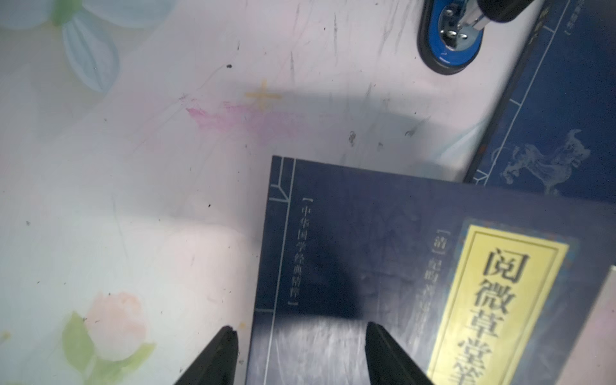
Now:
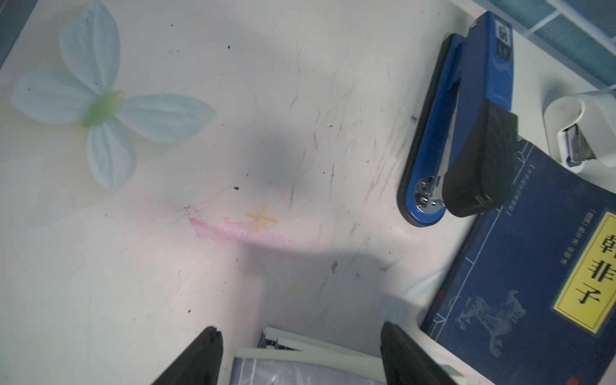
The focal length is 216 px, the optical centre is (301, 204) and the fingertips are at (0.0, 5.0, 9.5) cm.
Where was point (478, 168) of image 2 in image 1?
out of view
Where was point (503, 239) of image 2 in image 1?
[559, 68]
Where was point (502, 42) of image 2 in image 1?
out of view
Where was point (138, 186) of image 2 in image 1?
[127, 82]
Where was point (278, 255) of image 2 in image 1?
[288, 135]
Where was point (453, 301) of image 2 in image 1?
[496, 154]
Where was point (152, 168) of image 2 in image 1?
[137, 59]
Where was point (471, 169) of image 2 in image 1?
out of view
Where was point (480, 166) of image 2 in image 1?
out of view
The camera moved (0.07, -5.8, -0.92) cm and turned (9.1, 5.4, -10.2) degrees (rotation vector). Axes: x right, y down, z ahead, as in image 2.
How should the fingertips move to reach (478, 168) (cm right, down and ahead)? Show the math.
Same point in image 1: out of view, so can't triangulate
Depth by eye ≈ 12.4 cm
Right of the camera = (x - centre x) × depth / focal length = (478 - 301) × 12.4 / 216 = 10.2 cm
Down from the camera = (y - centre y) × depth / focal length = (168 - 204) × 12.4 / 216 = -2.1 cm
From the fingertips = (right, down, depth) - fingertips = (10.2, -2.1, 12.4) - (0.0, 5.0, 9.5) = (10.2, -7.1, 2.9) cm
Between the fingers? no
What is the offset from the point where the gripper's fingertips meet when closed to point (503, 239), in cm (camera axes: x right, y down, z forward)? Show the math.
Same point in image 1: (559, 68)
Lens distortion: small, but non-square pixels can throw off triangulation
Depth by eye ≈ 18.5 cm
Right of the camera ≈ 17.4 cm
Down from the camera ≈ 2.7 cm
From the fingertips = (right, down, depth) - fingertips = (17.4, 2.7, 18.5) - (0.0, 5.0, 9.5) = (17.4, -2.3, 9.0) cm
Between the fingers? no
